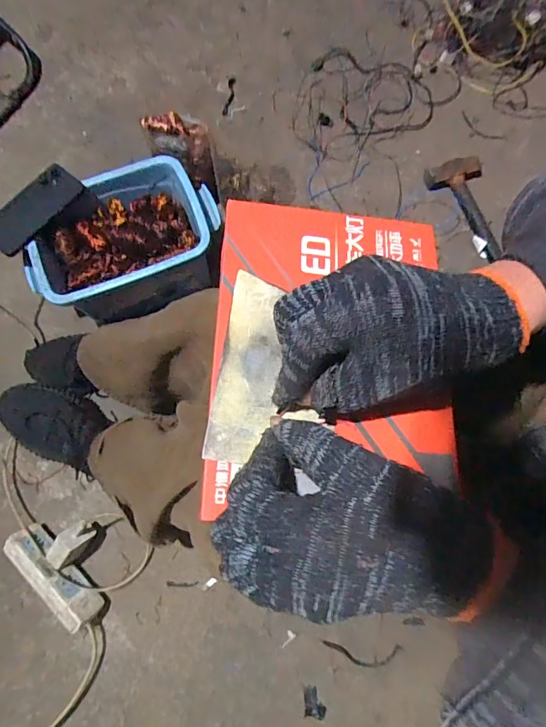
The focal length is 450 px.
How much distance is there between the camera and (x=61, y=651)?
0.657m

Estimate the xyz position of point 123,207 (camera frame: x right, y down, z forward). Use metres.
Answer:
(-0.241, -0.252, 0.720)

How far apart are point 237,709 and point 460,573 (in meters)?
0.605

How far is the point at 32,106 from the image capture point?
87.1cm

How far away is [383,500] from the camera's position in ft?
0.655

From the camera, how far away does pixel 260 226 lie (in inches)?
11.90

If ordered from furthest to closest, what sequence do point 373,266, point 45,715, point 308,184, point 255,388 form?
1. point 308,184
2. point 45,715
3. point 255,388
4. point 373,266

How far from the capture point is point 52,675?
0.646 m

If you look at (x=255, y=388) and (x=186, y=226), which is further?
(x=186, y=226)

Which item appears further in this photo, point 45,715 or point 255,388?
point 45,715

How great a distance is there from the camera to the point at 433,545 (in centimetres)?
19.2

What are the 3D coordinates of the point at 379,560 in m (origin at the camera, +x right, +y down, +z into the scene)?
(0.044, 0.083, 0.187)

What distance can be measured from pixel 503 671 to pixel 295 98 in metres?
0.927

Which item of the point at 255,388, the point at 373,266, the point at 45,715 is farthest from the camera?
the point at 45,715

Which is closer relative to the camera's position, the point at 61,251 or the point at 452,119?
the point at 61,251

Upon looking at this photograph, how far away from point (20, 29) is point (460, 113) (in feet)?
2.861

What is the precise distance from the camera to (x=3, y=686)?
63.4 centimetres

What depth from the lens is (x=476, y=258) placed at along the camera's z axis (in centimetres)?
78.9

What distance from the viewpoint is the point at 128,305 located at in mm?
749

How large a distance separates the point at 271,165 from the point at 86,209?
0.339 m

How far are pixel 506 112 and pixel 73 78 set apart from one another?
0.855m

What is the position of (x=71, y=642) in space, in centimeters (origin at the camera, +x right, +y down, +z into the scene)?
(-30.0, 41.6, 66.3)

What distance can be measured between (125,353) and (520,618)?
0.437 metres
